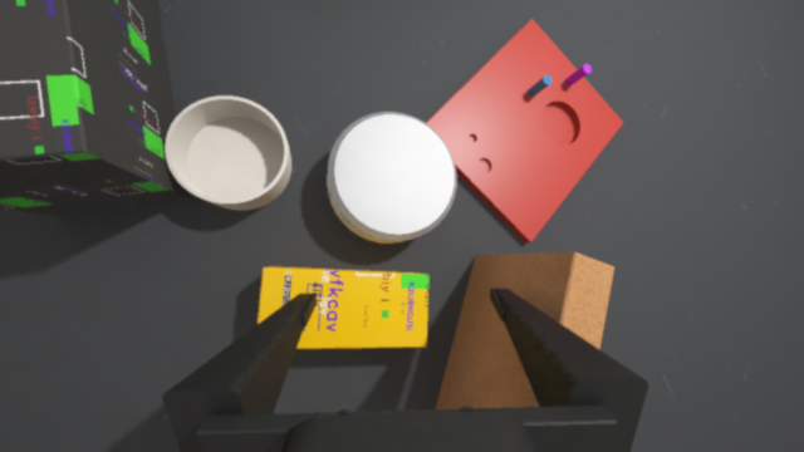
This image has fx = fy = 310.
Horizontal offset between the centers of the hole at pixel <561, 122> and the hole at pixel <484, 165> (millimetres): 84
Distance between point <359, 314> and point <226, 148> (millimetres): 136
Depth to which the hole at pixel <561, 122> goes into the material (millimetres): 7
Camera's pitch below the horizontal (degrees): 75
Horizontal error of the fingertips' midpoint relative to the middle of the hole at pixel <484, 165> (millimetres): 121
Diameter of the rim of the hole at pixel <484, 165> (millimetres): 12
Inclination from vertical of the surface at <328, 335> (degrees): 90
